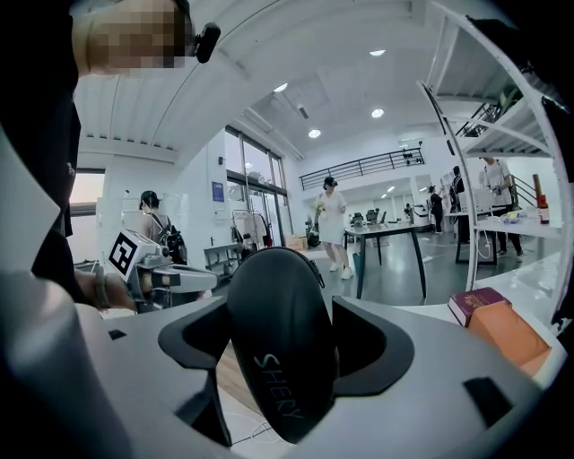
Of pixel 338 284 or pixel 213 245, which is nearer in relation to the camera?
pixel 338 284

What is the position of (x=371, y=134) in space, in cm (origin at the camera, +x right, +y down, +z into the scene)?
(371.0, -417.7, 454.4)

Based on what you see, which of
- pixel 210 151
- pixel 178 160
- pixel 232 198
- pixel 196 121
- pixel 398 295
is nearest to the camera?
pixel 398 295

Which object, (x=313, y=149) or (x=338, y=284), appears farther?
(x=313, y=149)

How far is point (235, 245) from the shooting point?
256.9 centimetres

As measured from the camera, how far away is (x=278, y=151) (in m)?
5.594

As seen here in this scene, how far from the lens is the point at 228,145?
348.0 centimetres

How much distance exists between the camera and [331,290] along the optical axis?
162.5 centimetres

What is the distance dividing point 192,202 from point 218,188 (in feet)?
2.434

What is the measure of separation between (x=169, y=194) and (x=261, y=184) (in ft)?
10.123

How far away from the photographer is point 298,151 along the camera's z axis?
553.9cm

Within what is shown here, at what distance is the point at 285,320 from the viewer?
8.3 cm

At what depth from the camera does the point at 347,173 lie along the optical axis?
5.103 meters

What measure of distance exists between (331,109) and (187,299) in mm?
6163

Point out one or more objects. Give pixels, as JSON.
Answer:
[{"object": "glasses case", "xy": [280, 333]}]

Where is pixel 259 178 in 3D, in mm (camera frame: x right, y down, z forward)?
(-930, -1802, 4515)

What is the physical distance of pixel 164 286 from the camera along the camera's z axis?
148mm

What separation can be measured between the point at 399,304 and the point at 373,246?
2.904 meters
